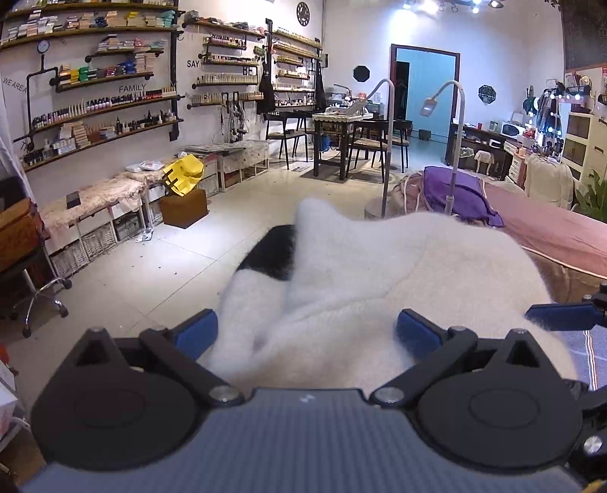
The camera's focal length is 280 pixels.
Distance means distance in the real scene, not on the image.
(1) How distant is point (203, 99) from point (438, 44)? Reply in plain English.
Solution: approx 4.54 metres
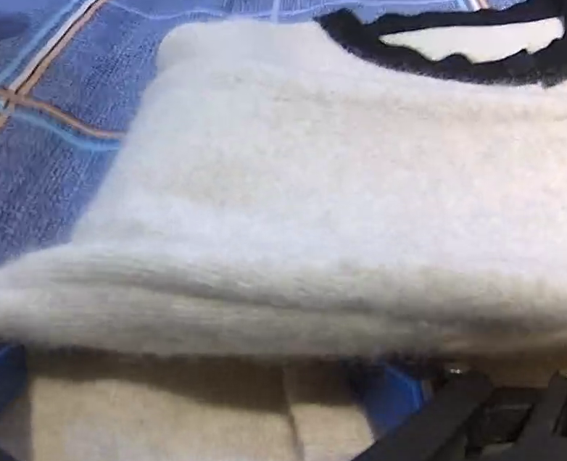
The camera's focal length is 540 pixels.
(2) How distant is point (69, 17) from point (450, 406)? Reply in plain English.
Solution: approx 0.39 metres
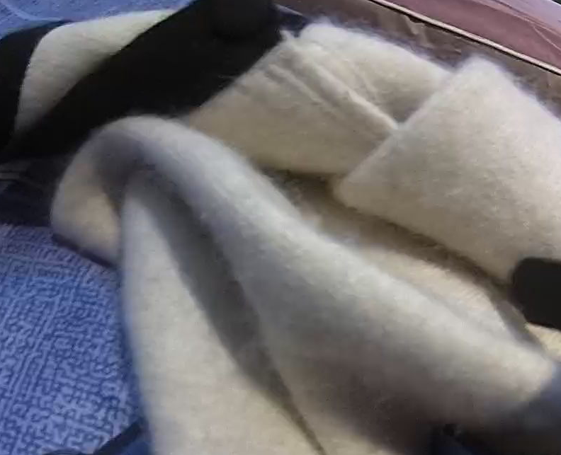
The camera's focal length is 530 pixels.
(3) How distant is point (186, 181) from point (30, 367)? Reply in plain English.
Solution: approx 0.07 metres
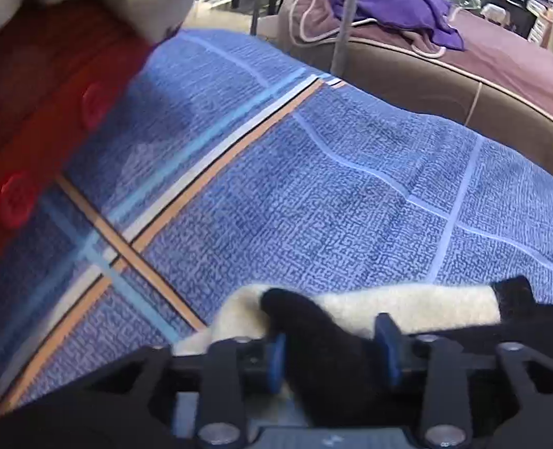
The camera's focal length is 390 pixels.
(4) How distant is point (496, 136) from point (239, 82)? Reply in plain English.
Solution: approx 0.54 metres
